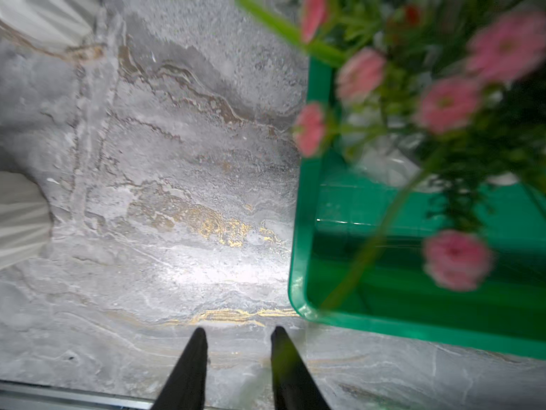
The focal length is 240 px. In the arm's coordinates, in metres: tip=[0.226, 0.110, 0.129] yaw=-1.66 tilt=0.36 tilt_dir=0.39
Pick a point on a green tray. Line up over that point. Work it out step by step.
Green tray: pixel (520, 294)
Spot straight below the gripper: (266, 247)
Gap right in the image: about 0.188 m
Gap up in the image: about -0.019 m
Image right, in the arm's axes = (cos(yaw), sin(yaw)) = (cos(-1.66), sin(-1.66)) = (-0.089, -0.996)
Image up, in the arm's axes = (-sin(yaw), cos(yaw)) = (0.996, -0.089)
Move = gap right * image right + gap up * image up = 0.188 * (-0.089, -0.996) + (-0.019) * (0.996, -0.089) = (-0.036, -0.186) m
Goal = tip + move = (0.226, 0.110) + (-0.036, -0.186) = (0.190, -0.076) m
Distance to move = sqrt((-0.036)^2 + (-0.186)^2) = 0.189 m
Lined up already (within 0.02 m)? 0.189 >= 0.02, so no
